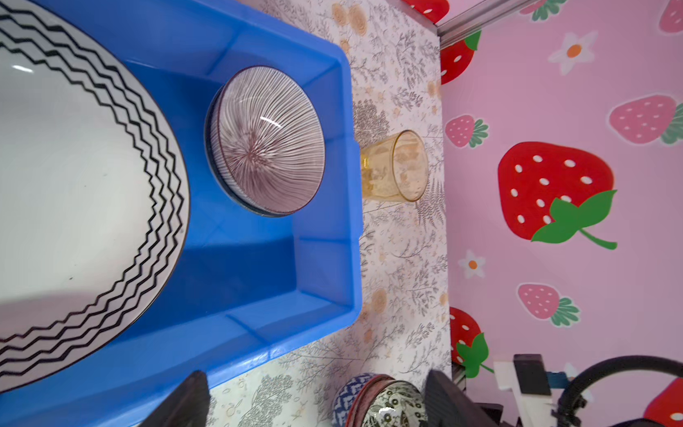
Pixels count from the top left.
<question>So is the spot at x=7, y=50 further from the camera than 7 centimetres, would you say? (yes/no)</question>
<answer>Yes</answer>
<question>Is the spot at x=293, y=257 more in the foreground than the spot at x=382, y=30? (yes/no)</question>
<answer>Yes</answer>
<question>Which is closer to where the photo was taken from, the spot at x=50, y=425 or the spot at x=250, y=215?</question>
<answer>The spot at x=50, y=425</answer>
